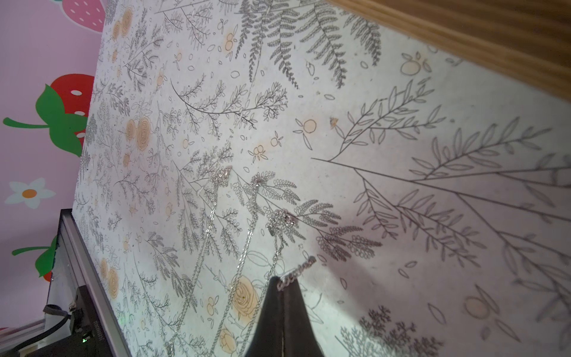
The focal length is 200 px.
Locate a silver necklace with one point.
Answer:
[296,269]

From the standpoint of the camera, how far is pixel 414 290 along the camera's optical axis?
0.301 feet

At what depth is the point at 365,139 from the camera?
0.350 ft

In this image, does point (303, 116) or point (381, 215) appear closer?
point (381, 215)

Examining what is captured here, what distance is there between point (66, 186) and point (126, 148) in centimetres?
31.9

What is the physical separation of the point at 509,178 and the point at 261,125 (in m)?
0.13

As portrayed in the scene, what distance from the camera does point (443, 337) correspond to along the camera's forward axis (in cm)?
8.5

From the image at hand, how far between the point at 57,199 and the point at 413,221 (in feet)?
2.17

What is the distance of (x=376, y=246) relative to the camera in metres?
0.10

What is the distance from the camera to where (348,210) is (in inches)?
4.32

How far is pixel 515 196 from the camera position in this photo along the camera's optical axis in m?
0.08

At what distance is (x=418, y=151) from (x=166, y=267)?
24.0 cm

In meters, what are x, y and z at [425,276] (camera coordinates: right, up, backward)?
(0.065, -0.043, -0.090)

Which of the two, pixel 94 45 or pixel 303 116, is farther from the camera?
pixel 94 45

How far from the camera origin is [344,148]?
113mm

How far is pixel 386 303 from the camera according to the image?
9.8 cm

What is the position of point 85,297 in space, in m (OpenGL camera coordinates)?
(-0.320, -0.187, -0.326)

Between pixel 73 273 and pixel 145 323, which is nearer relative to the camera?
pixel 145 323
